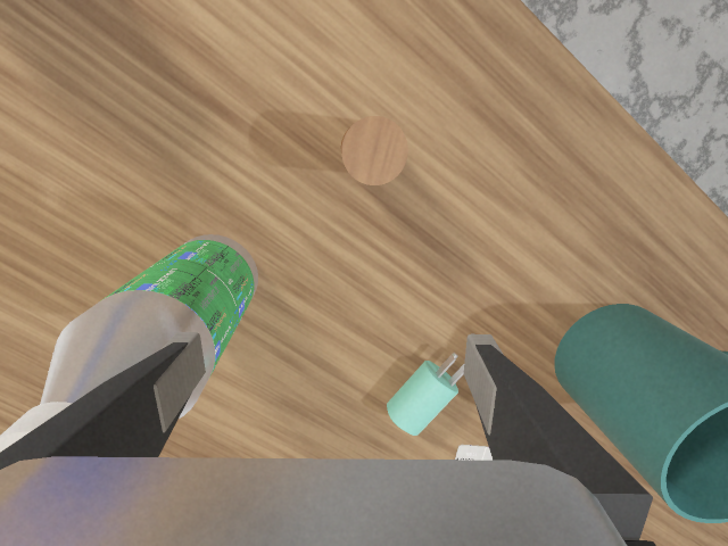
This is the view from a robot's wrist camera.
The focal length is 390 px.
- Under 10 inches from the camera, the bottle @ (147, 321)? Reply YES or NO.
- YES
- Estimate how far from the lens the plug @ (423, 396) is. Measure in inches.
- 11.3 inches
- I need to know which is nearer the camera, the cylinder @ (374, 150) or the spot at (61, 36).
- The cylinder @ (374, 150)
